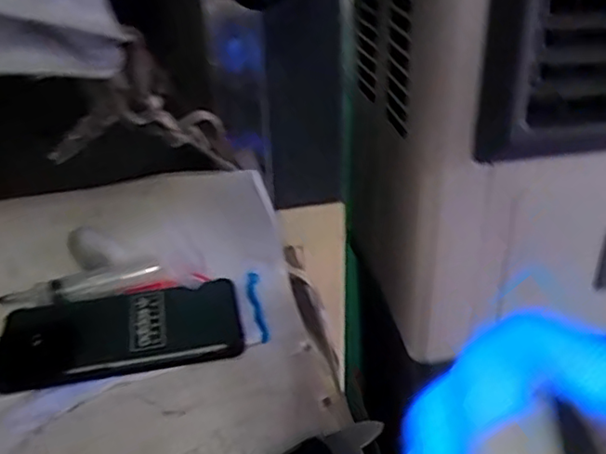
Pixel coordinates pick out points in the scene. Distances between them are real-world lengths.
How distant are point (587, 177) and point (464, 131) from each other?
6.73 inches

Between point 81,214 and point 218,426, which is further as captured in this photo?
point 81,214

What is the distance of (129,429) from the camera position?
374 mm

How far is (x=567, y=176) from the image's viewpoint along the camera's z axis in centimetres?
69.5

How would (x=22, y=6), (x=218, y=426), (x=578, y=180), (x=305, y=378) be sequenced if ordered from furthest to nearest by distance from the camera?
(x=578, y=180)
(x=305, y=378)
(x=218, y=426)
(x=22, y=6)

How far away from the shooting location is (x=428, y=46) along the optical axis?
2.051ft

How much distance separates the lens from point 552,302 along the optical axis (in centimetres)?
75.0

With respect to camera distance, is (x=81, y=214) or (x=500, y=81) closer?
(x=81, y=214)

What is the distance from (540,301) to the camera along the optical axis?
74.8 cm

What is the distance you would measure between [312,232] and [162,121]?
0.667ft

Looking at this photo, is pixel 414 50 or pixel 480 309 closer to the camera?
pixel 414 50

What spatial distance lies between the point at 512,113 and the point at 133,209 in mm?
378

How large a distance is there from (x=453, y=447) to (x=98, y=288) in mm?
336

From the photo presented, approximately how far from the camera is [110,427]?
0.377 m

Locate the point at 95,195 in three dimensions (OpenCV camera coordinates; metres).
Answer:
(-0.172, -0.026, 0.512)

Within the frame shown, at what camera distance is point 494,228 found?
702 mm

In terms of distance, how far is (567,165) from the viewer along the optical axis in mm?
689

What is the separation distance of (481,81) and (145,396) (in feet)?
1.419

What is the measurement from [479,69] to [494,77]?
0.018m

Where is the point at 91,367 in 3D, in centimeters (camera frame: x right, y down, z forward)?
(-13.8, 9.2, 40.4)

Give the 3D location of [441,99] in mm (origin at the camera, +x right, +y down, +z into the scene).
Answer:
(142, -130, 638)

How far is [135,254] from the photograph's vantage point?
1.622ft

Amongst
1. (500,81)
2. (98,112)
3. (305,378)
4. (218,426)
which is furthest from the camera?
(500,81)
